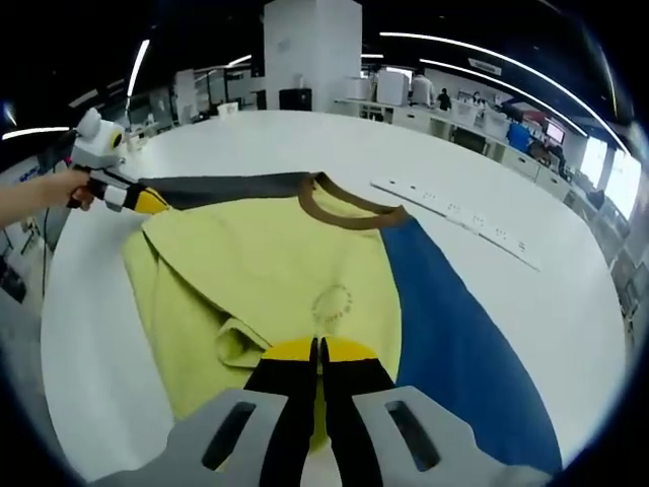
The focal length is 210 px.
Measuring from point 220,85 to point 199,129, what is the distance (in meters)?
5.516

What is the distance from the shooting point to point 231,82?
4250 mm

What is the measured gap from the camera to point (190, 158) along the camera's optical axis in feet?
1.494

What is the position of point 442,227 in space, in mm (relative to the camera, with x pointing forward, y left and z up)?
(233, -149, 21)

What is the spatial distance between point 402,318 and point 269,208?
19.2 cm

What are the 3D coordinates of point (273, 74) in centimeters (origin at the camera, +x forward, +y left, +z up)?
(227.7, 67.5, 240.5)

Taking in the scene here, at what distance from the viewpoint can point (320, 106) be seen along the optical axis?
2.276m

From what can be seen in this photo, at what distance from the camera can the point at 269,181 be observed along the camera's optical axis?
30.2cm

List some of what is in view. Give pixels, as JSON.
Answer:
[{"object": "white table", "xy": [527, 305]}]

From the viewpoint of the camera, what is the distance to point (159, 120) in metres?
3.746

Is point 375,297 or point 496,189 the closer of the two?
point 375,297

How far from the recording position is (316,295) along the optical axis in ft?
0.521

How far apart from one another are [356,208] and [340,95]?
2.904 metres

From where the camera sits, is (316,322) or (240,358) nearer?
(240,358)

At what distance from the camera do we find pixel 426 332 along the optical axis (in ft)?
0.434

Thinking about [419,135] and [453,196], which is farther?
[419,135]

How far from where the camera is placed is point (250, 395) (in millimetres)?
59

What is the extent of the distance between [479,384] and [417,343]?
0.062m
